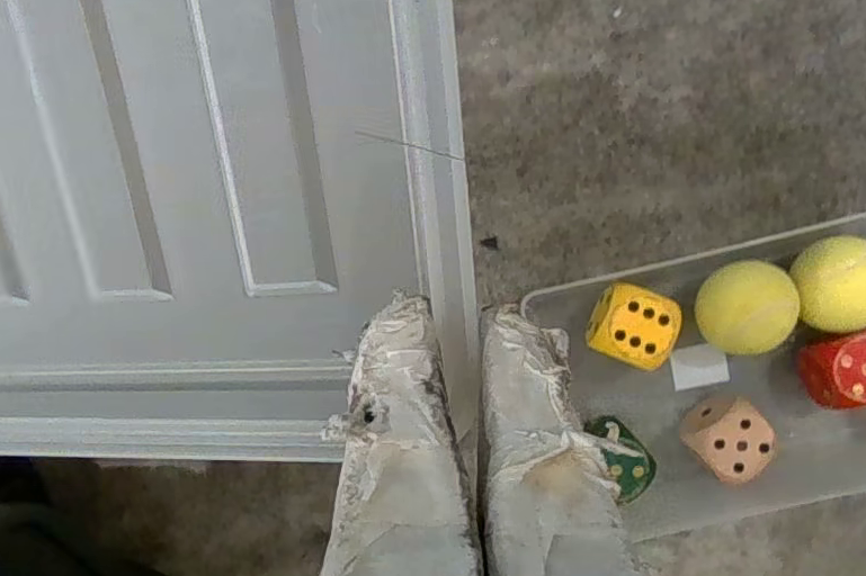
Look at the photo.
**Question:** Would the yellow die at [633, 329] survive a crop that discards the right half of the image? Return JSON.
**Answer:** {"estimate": "no"}

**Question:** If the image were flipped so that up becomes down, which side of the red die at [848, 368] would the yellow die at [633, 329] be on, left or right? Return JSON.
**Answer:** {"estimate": "left"}

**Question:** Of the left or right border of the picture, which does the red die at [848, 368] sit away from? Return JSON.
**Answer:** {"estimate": "left"}

